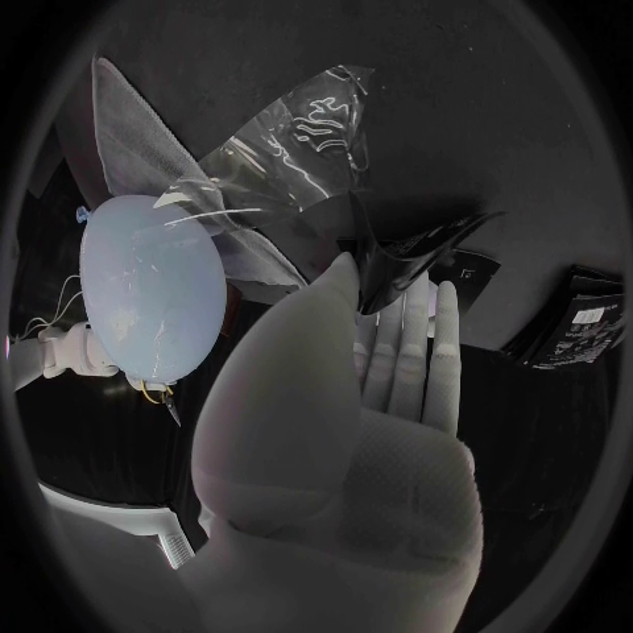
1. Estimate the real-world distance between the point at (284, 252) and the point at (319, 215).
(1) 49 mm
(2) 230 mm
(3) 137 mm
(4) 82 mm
4
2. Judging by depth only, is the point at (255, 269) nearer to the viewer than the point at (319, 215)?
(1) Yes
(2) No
2
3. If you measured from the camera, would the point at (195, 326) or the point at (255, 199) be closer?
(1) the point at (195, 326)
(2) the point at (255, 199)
2
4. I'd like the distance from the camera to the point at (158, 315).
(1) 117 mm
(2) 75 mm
1
